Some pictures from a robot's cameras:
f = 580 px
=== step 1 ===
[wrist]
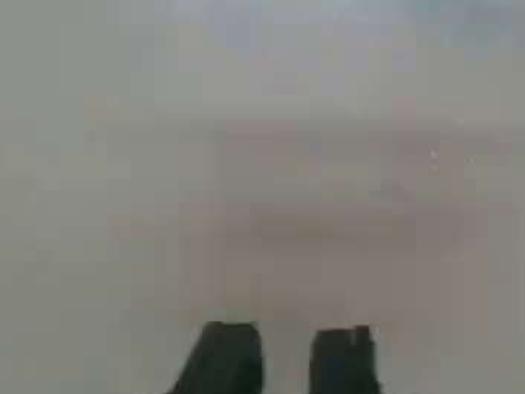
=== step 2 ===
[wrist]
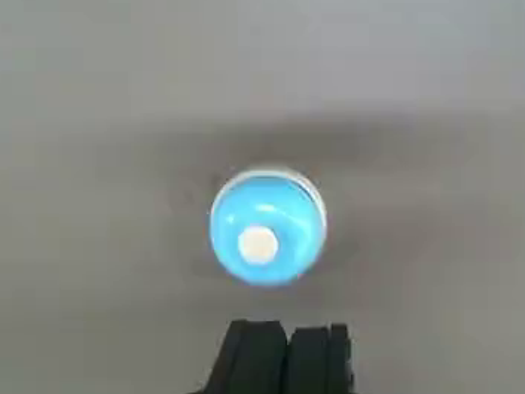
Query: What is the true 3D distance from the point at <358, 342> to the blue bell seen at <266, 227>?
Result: about 103 millimetres
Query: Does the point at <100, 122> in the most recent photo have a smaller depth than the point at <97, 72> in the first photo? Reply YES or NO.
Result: YES
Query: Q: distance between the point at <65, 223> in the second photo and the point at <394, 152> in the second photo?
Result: about 192 millimetres
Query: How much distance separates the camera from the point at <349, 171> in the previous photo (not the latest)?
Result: about 570 millimetres
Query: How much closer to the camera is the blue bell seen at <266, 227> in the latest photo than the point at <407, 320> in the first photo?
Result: 325 millimetres
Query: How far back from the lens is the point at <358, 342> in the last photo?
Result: about 339 millimetres
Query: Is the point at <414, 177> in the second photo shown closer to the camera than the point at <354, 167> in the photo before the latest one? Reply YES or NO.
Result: YES
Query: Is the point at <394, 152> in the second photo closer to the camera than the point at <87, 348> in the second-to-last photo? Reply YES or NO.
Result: YES
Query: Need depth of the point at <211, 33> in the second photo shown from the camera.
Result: about 304 millimetres
